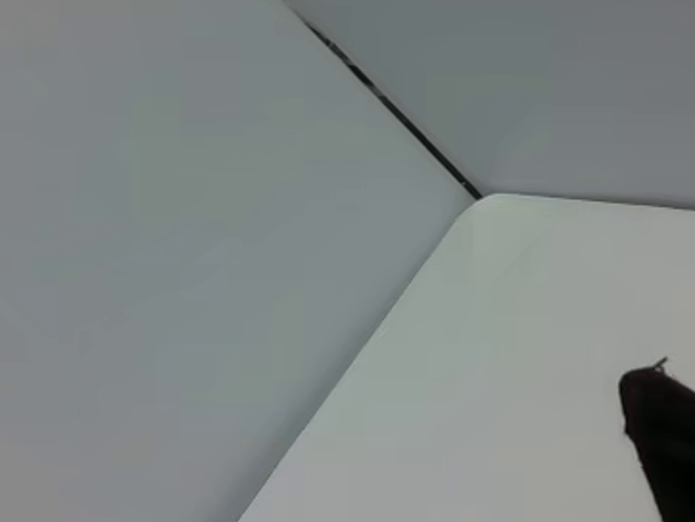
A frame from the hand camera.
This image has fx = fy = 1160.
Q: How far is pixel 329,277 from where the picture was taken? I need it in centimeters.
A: 72.9 centimetres
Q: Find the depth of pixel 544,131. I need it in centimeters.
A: 62.3 centimetres
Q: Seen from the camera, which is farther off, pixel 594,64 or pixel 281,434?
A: pixel 281,434
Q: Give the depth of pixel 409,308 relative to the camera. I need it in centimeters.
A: 72.0 centimetres
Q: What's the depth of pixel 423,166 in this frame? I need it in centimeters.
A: 74.9 centimetres
